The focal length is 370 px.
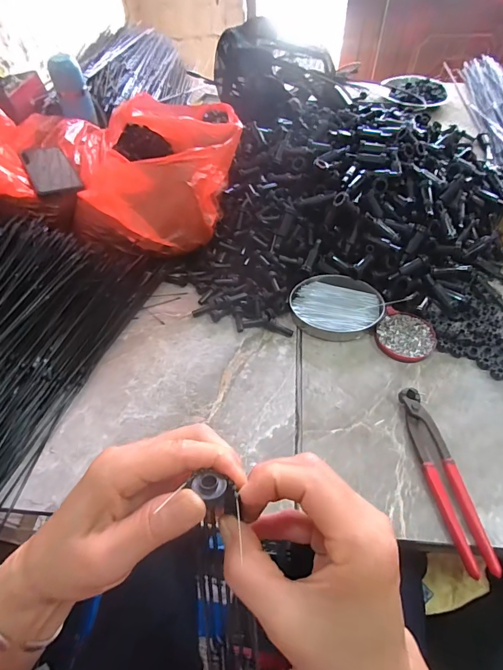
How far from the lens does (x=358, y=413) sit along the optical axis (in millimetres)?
472

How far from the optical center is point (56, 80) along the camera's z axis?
73.5cm

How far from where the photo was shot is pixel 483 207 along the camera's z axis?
636 mm

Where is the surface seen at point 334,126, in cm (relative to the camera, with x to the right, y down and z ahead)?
(14.8, -37.3, 66.0)

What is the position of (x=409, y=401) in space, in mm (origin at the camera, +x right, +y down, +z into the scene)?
(198, 84, 464)

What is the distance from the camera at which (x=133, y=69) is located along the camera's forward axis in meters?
0.956

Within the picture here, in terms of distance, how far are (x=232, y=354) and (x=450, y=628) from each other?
0.481 meters

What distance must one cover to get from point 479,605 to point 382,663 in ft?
1.587

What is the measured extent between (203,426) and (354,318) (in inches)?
14.67

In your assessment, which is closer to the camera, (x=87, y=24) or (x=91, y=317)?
(x=91, y=317)

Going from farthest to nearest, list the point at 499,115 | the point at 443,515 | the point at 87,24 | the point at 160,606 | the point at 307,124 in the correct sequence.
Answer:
the point at 87,24 > the point at 499,115 > the point at 307,124 > the point at 160,606 > the point at 443,515

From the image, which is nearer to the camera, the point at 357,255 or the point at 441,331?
the point at 441,331

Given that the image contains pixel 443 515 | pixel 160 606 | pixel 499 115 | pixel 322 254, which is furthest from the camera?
pixel 499 115

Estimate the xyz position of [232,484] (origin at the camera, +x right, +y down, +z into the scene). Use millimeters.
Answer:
(-11, 81, 202)

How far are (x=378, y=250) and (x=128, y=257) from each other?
0.396 metres

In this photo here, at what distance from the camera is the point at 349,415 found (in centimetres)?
47.0

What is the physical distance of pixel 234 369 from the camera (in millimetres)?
511

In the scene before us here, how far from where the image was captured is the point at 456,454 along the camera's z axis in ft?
1.432

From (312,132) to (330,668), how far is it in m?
0.719

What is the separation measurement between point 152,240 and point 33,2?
0.816 m

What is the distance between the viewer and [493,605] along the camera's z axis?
505mm

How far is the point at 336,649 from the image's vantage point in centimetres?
16.9

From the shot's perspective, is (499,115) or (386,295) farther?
(499,115)
